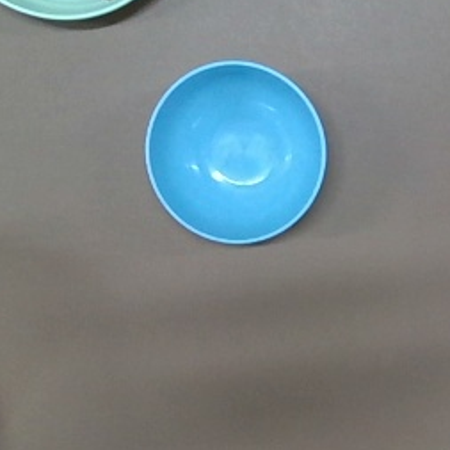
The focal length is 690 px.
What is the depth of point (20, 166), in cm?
56.9
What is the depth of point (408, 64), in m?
0.552
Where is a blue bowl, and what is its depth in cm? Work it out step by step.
Location: (235, 137)
Edges: (171, 88), (299, 216)
Span in pixels = √((299 − 171)² + (216 − 88)²) = 181 px
Physical span ≈ 13.4 cm
Distance = focal length × physical span / span in pixels = 690 × 13.4 / 181 = 51.1 cm
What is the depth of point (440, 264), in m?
0.586
